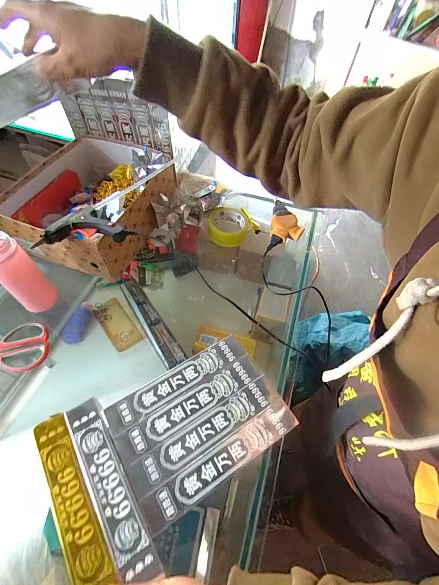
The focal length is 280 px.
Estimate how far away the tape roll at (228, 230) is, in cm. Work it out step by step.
Endpoints: (228, 207), (228, 248)
Actual size ≈ 9.9 cm
Apparent size = 248 - 207 = 41 px
Depth = focal length * actual size / apparent size = 280 * 9.9 / 41 = 67.6 cm
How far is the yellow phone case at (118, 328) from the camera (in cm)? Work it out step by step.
Endpoints: (103, 303), (131, 347)
Actual size ≈ 14.7 cm
Apparent size = sqrt((131 - 103)^2 + (347 - 303)^2) = 52 px
Depth = focal length * actual size / apparent size = 280 * 14.7 / 52 = 79.2 cm
